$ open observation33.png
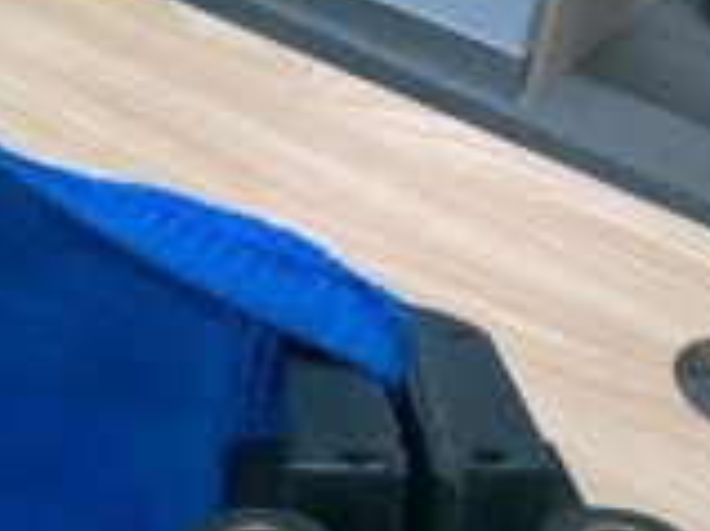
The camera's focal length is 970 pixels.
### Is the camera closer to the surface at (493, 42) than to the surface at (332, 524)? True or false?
false

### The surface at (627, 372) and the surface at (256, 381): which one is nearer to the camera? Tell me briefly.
Closer: the surface at (256, 381)

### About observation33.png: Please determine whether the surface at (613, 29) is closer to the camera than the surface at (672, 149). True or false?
false

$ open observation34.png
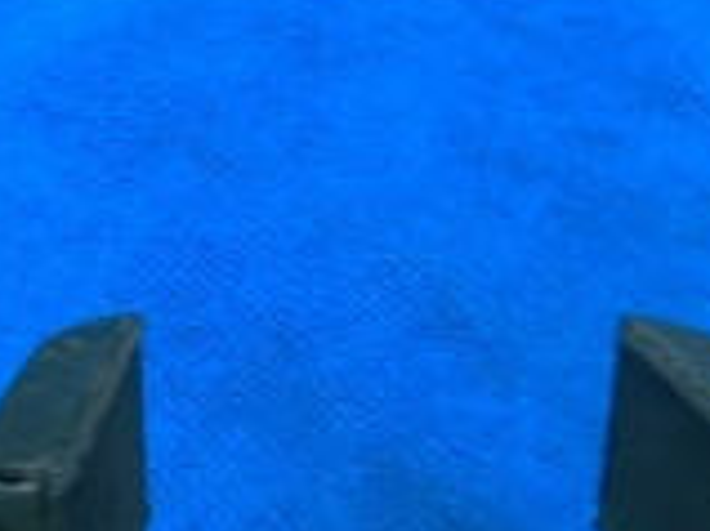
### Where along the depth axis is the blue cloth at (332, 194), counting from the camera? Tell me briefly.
Depth: 0.17 m.

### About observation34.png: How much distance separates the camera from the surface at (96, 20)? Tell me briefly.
Looks like 0.20 m.

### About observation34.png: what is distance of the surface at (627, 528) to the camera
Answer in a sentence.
It's 0.09 m away.

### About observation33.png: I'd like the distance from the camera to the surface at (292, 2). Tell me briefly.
Maybe 1.81 m.

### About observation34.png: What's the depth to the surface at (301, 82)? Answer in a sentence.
It's 0.19 m away.

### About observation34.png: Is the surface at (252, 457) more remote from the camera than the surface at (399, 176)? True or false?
false

